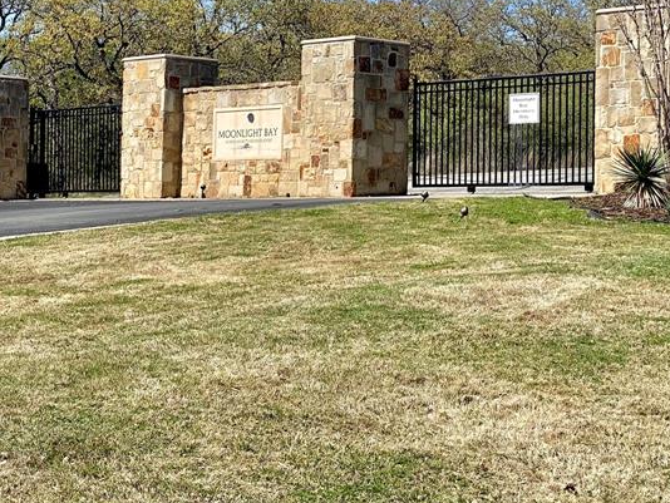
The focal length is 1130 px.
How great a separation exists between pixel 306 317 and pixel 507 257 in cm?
293

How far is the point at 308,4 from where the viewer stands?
42839mm

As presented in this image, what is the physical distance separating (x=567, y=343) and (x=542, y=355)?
0.30m

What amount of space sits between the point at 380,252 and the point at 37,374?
16.2 feet

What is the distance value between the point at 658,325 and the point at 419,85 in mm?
13786

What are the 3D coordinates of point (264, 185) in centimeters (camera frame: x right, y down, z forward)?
(-125, -117, 1996)

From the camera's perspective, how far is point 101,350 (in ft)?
23.3

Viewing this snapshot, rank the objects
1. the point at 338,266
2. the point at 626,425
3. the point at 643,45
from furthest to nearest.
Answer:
1. the point at 643,45
2. the point at 338,266
3. the point at 626,425

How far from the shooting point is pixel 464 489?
4789 mm

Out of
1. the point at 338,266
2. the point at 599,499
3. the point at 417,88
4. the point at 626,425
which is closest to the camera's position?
the point at 599,499

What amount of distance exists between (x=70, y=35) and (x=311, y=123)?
22857mm

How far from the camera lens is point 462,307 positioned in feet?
25.8

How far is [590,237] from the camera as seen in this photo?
1145cm

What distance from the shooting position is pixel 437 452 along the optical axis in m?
5.21

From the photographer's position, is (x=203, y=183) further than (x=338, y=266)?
Yes

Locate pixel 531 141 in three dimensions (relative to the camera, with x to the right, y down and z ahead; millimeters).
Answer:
(5081, -2884, 29824)

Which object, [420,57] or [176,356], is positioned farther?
[420,57]

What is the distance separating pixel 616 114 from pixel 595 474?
11.9 meters

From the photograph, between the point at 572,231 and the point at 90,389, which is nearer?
the point at 90,389

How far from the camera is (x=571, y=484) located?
15.9ft

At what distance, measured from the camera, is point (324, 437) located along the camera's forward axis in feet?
17.7

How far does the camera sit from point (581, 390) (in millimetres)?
6083

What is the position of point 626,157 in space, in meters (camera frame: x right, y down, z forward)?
(3.64, -1.19, 14.50)
